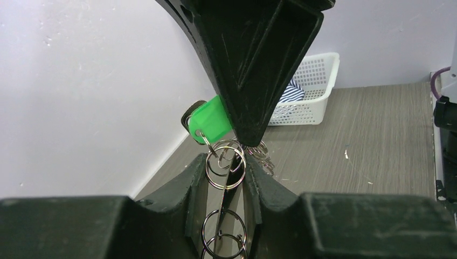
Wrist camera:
Is the robot's tool lined up with the green plastic key tag at pixel column 210, row 122, allowing 3.8 cm of error? Yes or no?

yes

Ignoring left-right and up-down, how far ahead of the fingers along the tool axis is the green plastic key tag at pixel column 210, row 122, in cm? Number only.

0.7

